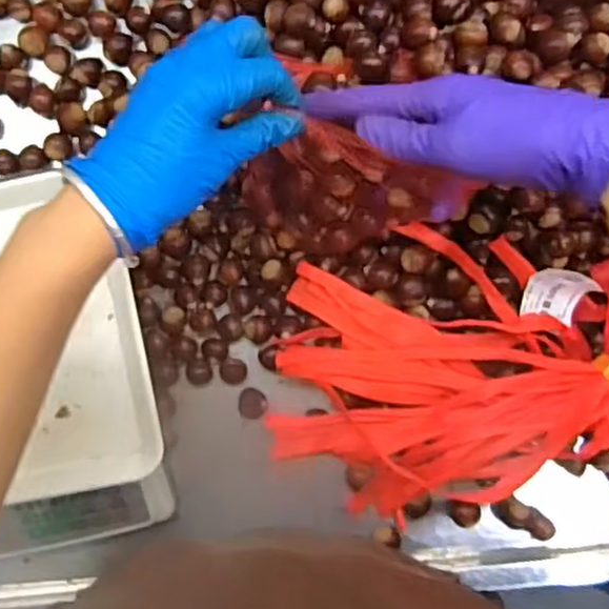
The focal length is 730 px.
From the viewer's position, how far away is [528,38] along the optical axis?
0.54 meters

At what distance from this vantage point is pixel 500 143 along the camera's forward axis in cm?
38.1

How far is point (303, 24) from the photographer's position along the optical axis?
0.50 meters

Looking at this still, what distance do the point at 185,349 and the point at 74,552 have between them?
0.647ft

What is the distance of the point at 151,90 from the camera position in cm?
37.2

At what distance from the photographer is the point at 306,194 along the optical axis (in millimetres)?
498

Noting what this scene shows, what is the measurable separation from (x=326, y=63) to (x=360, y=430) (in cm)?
27.0

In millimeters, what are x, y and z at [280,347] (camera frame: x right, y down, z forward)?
(-21, 32, 560)

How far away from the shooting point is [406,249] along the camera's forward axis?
1.744 ft

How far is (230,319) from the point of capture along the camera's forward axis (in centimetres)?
56.3

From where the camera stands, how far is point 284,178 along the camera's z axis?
0.50m

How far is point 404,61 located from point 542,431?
0.28 meters

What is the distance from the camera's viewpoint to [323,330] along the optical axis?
0.56m

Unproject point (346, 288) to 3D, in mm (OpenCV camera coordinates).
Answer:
(28, -12, 532)

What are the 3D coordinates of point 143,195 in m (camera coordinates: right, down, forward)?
(-0.082, -0.056, 0.364)

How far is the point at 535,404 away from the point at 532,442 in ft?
0.11

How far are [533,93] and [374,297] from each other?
0.20 metres

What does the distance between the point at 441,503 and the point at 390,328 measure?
0.512 feet
